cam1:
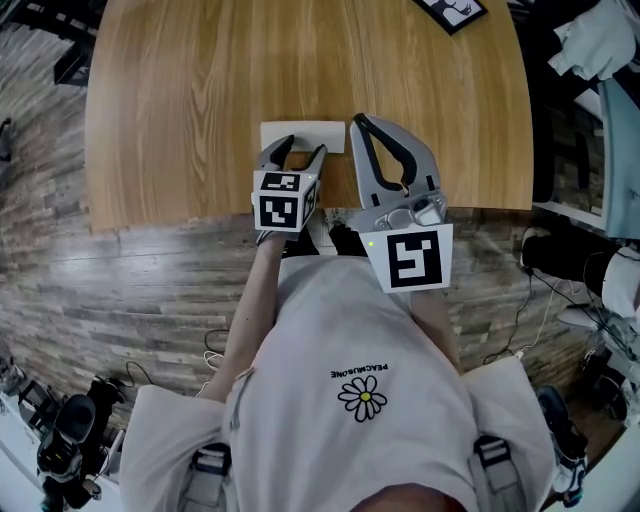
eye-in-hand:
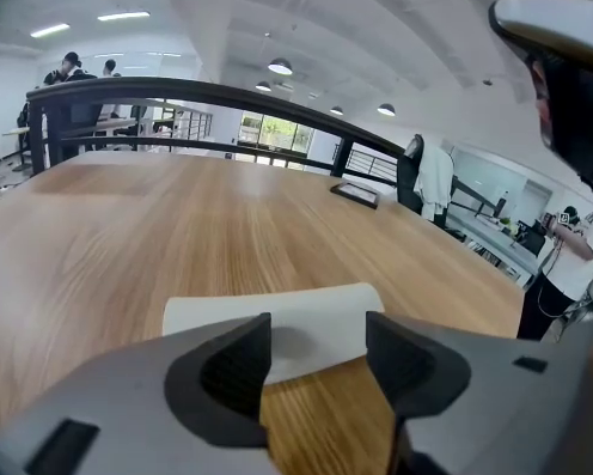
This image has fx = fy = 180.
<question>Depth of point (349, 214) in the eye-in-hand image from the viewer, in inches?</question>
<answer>16.2 in</answer>
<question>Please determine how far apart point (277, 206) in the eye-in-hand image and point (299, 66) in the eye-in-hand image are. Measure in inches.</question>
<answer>247.1 in</answer>
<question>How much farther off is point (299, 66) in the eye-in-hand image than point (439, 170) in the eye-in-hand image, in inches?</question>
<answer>132.7 in</answer>
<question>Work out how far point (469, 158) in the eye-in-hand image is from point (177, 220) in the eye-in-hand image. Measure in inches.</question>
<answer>272.2 in</answer>
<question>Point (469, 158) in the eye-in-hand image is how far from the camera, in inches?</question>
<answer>148.5 in</answer>
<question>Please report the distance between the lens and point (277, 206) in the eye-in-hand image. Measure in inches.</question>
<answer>14.3 in</answer>
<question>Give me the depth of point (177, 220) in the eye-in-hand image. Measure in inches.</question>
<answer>9.8 in</answer>
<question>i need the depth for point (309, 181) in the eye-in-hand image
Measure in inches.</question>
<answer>24.6 in</answer>
